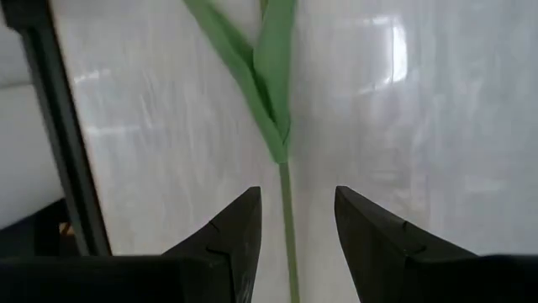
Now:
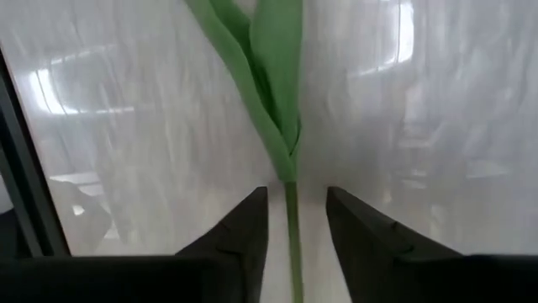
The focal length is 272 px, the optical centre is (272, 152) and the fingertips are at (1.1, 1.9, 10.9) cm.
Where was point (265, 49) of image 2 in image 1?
[264, 66]
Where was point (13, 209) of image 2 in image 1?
[65, 198]
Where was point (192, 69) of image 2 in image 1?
[209, 84]
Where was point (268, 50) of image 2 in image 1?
[267, 67]
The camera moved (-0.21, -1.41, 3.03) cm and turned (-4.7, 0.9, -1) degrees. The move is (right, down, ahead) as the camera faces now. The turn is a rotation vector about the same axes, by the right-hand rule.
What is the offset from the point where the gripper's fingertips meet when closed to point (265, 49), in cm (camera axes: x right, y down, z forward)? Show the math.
Same point in image 1: (264, 66)
Lens distortion: small
With the camera's turn undone = (264, 66) rotated by (4.7, -0.9, 1) degrees = (261, 41)
Shift in y = 41 - 49 = -8 px, too small to triangulate
Depth ~ 9.1 cm
Right of the camera = (x - centre x) * depth / focal length = (265 - 272) * 9.1 / 272 = -0.2 cm
Down from the camera = (y - centre y) * depth / focal length = (49 - 152) * 9.1 / 272 = -3.4 cm
Offset = (right, down, depth) - fingertips = (-0.2, -3.4, 9.1) - (1.1, 1.9, 10.9) = (-1.3, -5.3, -1.8) cm
Between the fingers? no
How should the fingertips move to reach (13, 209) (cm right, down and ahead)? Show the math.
Same point in image 1: (65, 198)
Lens distortion: small
With the camera's turn undone = (65, 198) rotated by (4.7, -0.9, 1) degrees = (60, 172)
Shift in x = 60 - 13 = 47 px
Pixels from centre = 60 - 272 = -212 px
Depth = (focal length * move right - pixels from centre * move ahead) / shift = (272 * (-0.21) - (-212) * 3.03) / 47 = (-57.12 - (-642.36)) / 47 = 585.24 / 47 = 12.5 cm
Right of the camera = (x - centre x) * depth / focal length = (13 - 272) * 12.5 / 272 = -11.9 cm
Down from the camera = (y - centre y) * depth / focal length = (209 - 152) * 12.5 / 272 = 2.6 cm
Offset = (right, down, depth) - fingertips = (-11.9, 2.6, 12.5) - (1.1, 1.9, 10.9) = (-13.0, 0.7, 1.6) cm
Between the fingers? no
